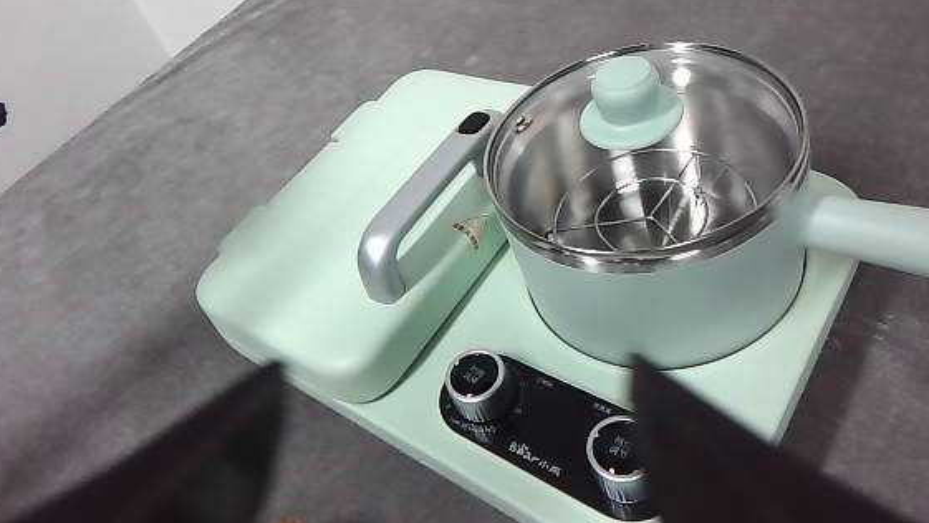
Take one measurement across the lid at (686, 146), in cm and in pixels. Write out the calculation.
Actual size ~ 15.2 cm
Endpoints: (490, 192), (803, 120)
Apparent size = sqrt((803 - 490)**2 + (192 - 120)**2) = 321 px
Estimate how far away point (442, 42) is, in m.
0.798
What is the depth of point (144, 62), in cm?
159.8
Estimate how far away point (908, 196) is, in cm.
47.8
